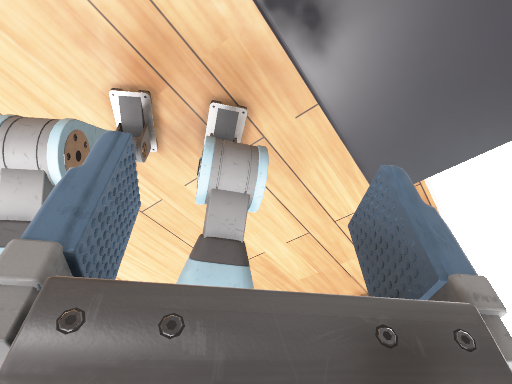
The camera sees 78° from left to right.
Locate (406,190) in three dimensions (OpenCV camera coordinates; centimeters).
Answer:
(5.4, -0.1, 11.3)

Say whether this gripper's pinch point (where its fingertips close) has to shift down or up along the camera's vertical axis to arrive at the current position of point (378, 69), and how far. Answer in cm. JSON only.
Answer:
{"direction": "up", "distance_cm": 7.7}

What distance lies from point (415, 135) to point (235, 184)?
13.50 inches

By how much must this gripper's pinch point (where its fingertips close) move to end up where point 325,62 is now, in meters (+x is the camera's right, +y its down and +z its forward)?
(0.045, -0.080, 0.068)

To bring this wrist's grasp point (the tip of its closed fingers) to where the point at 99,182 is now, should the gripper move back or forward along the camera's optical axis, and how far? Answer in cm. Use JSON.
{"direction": "back", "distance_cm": 3.9}

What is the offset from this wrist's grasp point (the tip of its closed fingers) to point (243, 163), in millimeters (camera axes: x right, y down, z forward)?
(-21, -47, 413)

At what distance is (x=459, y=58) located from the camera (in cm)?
20.0

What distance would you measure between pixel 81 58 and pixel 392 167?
104.9cm

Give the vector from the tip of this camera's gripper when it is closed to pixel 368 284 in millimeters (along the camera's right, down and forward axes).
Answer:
(45, 39, -8)

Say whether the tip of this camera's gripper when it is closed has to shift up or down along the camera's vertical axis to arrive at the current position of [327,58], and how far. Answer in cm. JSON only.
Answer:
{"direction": "up", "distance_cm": 8.1}

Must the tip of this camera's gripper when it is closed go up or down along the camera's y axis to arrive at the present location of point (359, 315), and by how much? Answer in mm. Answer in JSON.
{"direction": "down", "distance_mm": 29}

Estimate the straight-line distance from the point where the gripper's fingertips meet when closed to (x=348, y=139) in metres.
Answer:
0.135

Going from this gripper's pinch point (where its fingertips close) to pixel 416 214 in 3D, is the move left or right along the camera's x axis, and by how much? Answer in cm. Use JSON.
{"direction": "right", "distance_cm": 5.4}

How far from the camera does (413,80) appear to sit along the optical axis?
0.686ft

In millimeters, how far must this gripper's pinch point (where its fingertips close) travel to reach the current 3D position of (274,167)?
1090

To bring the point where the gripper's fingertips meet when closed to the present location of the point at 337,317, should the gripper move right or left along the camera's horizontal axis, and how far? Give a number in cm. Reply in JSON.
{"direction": "right", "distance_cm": 1.7}

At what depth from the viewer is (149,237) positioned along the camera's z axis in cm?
149.0

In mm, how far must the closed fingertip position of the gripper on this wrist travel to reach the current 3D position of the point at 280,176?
1122

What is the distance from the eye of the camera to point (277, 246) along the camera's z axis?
1.560 m

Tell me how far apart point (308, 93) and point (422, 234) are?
3.201 ft
